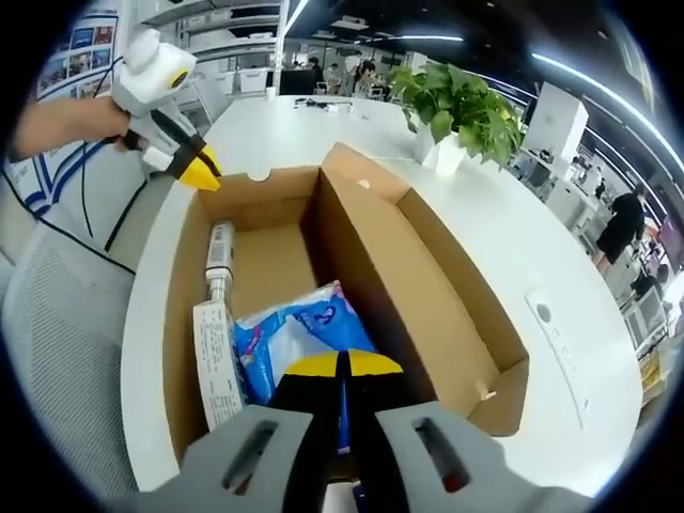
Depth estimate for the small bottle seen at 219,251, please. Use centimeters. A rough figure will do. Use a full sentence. The range from the camera to the small bottle seen at 219,251 is 23 cm.
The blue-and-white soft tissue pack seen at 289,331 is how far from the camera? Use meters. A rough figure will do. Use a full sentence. The camera is separated from the blue-and-white soft tissue pack seen at 289,331 by 0.15 m.
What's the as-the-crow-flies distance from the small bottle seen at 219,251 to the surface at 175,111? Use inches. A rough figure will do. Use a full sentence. distance from the small bottle seen at 219,251 to the surface at 175,111 is roughly 7 in
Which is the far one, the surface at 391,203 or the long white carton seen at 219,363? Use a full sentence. Comparing the surface at 391,203 with the long white carton seen at 219,363, the object at greater depth is the surface at 391,203.
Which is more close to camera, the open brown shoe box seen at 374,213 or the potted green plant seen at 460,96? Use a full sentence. Comparing how far the open brown shoe box seen at 374,213 and the potted green plant seen at 460,96 are from the camera, the nearer is the open brown shoe box.
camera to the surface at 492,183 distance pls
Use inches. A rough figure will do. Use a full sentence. The surface at 492,183 is at a depth of 23 in.
